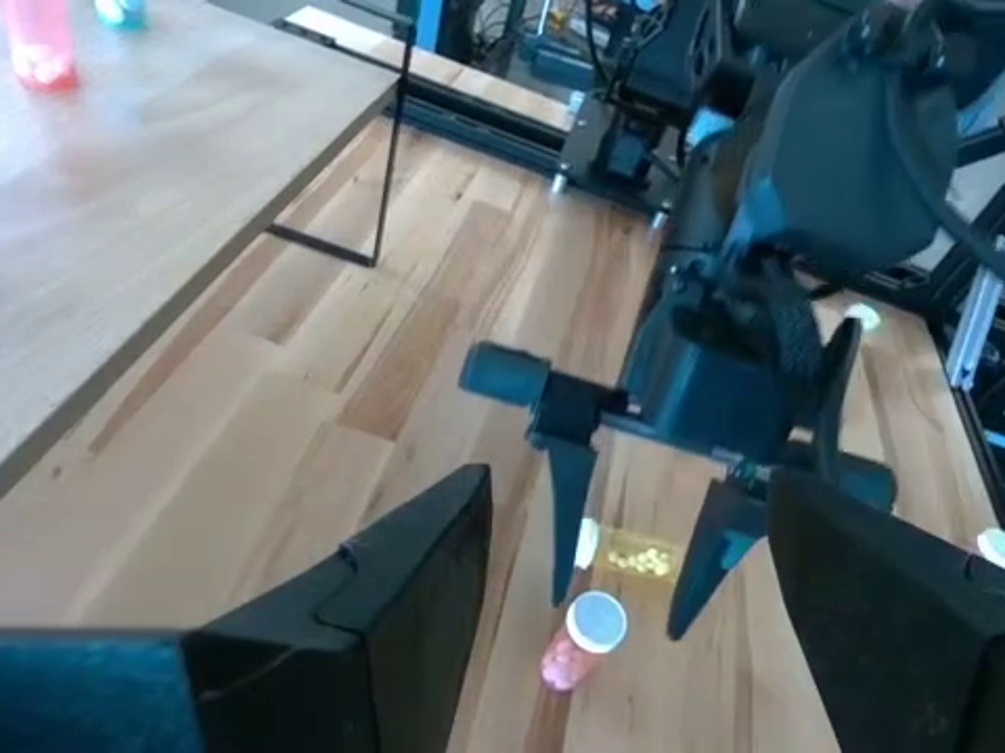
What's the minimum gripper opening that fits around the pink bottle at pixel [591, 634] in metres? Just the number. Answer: 0.022
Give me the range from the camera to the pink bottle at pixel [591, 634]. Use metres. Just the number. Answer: 0.296
